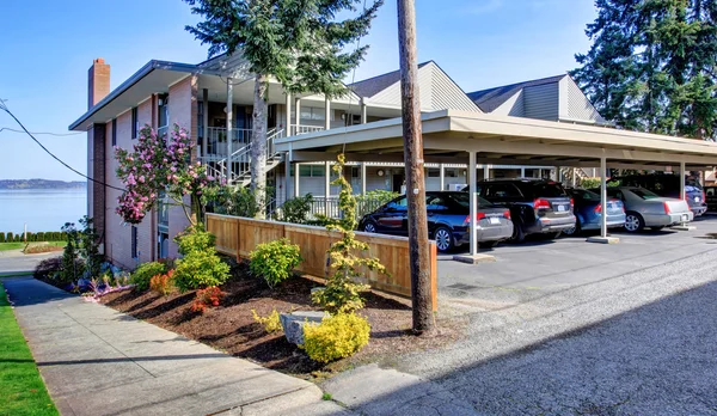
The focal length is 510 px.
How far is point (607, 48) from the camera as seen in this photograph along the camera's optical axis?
29.0 m

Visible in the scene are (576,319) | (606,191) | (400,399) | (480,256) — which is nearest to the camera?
(400,399)

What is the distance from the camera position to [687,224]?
1877cm

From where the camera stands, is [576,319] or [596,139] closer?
[576,319]

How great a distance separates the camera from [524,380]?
4953 mm

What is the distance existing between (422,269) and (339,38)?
10.7 m

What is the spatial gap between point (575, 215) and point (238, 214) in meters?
10.1

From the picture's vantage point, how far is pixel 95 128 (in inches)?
1038

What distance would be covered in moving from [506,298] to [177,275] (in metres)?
6.68

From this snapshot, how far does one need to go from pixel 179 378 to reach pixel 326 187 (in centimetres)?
1313

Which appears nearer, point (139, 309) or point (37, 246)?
point (139, 309)

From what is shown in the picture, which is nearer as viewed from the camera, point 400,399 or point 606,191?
point 400,399

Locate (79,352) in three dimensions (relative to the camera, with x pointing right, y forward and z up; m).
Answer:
(-4.42, 8.04, -2.28)

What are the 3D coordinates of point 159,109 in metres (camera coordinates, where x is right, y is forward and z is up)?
(-7.38, 18.84, 3.66)

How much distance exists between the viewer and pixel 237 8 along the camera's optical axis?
13.1 metres

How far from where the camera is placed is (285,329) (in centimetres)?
678

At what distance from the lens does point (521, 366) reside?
5.35 meters

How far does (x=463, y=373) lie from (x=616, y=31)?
30.2 meters

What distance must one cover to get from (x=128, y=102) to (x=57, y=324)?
1198cm

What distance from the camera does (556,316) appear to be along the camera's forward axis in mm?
7207

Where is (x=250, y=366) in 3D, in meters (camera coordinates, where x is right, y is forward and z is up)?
(-1.34, 6.29, -1.96)

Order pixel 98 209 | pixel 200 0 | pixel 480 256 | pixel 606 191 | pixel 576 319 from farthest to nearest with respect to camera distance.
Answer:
1. pixel 98 209
2. pixel 606 191
3. pixel 200 0
4. pixel 480 256
5. pixel 576 319

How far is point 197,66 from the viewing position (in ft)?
51.5
